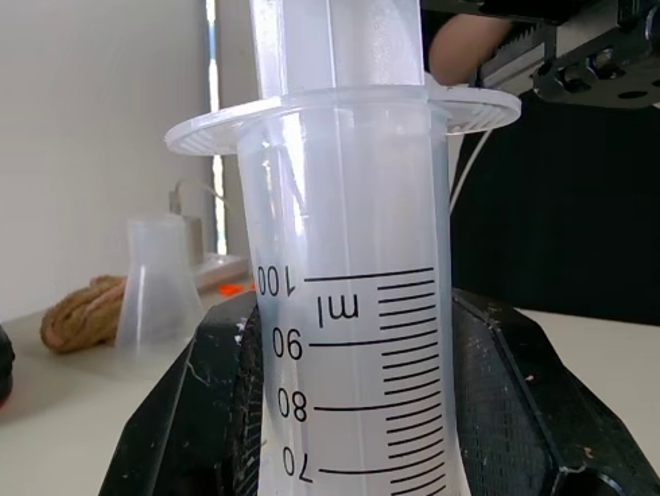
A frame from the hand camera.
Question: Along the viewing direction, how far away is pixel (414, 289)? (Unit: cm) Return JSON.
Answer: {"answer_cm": 8.6}

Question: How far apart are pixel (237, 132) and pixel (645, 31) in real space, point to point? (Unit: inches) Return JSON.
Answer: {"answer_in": 3.1}

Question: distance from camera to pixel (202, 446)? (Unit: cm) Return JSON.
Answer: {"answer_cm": 6.0}

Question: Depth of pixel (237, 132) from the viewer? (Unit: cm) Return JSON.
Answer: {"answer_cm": 9.1}

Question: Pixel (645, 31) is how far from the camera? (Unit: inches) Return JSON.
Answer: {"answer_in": 4.0}

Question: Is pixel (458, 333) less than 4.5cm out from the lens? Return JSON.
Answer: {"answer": false}

